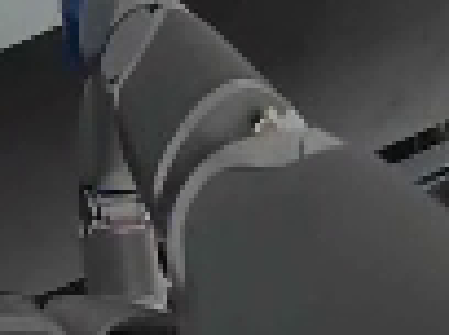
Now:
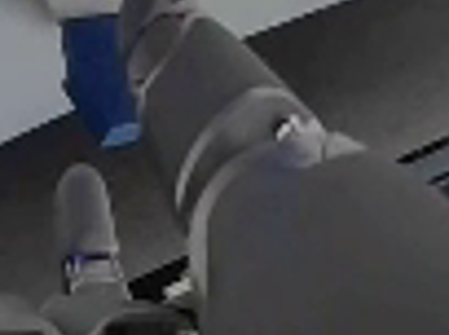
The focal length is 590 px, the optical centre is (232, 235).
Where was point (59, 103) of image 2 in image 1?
[49, 13]
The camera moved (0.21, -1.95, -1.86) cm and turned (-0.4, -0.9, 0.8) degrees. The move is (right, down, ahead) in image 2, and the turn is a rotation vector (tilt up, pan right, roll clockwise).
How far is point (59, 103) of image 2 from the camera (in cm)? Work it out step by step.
Same point in image 1: (49, 13)
Lens distortion: too large to triangulate
Depth by eye ≈ 19.2 cm
